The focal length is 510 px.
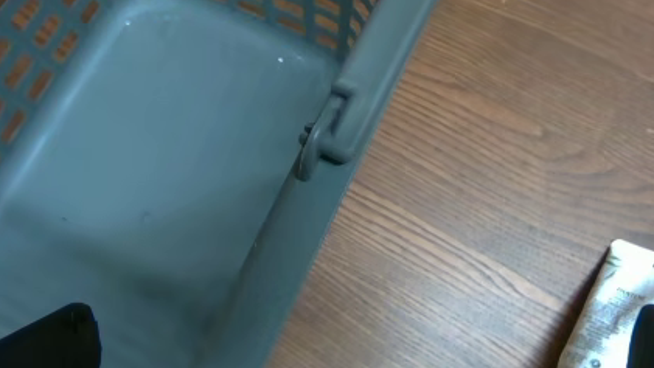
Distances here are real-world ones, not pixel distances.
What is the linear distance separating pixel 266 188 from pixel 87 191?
13.8 cm

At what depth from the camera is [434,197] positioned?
41.4cm

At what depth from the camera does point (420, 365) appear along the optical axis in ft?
1.271

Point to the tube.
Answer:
(629, 325)

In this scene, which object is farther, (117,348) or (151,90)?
(151,90)

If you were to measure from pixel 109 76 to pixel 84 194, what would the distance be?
0.099 m

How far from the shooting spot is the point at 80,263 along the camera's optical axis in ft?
1.283

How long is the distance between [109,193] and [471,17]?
0.343m

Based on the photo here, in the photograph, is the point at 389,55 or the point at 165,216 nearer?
the point at 389,55

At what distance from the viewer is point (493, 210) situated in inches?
16.12

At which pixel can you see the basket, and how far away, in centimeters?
(387,59), 14.3 centimeters

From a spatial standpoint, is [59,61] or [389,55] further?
[59,61]

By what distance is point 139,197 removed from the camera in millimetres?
400

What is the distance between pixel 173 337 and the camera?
0.377m

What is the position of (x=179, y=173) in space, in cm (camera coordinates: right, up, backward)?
(-11.5, 0.9, -40.3)

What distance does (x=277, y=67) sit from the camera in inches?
16.49

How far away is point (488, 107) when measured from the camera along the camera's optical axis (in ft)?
1.409

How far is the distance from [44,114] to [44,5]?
0.280 ft

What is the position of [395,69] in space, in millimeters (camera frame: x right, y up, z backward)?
(20, 33, -143)
